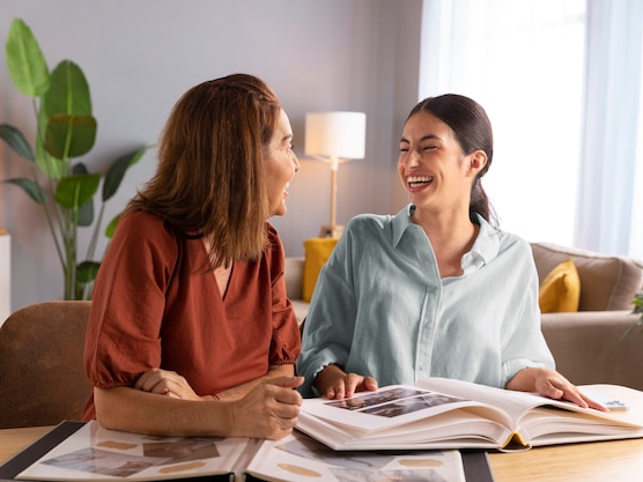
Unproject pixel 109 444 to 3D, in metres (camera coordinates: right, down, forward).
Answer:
(-0.27, 0.26, 1.17)

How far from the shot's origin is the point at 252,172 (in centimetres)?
143

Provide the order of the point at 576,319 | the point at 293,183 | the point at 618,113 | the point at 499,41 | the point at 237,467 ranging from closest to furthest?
the point at 237,467, the point at 576,319, the point at 618,113, the point at 499,41, the point at 293,183

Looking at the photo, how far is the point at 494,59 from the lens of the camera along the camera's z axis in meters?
5.05

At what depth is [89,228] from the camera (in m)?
5.54

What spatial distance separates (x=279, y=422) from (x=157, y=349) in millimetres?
250

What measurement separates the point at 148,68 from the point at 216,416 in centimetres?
471

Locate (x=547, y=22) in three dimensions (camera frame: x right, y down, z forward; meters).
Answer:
(1.15, -1.11, 4.71)

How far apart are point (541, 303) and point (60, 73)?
290 cm

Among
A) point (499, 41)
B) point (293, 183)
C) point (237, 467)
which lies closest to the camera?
point (237, 467)

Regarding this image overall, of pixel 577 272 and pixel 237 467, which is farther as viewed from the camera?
pixel 577 272

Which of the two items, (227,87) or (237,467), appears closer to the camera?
(237,467)

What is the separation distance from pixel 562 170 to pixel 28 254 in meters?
3.05

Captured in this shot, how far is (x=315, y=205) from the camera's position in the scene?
6.26m

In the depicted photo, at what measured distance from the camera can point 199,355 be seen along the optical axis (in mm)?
1408

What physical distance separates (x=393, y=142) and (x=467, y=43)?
1.25 meters

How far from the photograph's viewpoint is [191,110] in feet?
4.62

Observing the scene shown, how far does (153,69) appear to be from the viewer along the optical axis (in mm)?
5641

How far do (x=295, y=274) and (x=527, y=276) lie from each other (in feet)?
10.9

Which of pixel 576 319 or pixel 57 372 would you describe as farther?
pixel 576 319

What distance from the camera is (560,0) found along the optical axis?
4.64 metres

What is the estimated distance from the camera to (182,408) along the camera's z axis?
47.5 inches

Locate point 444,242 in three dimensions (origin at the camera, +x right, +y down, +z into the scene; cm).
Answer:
(25, 0, 187)
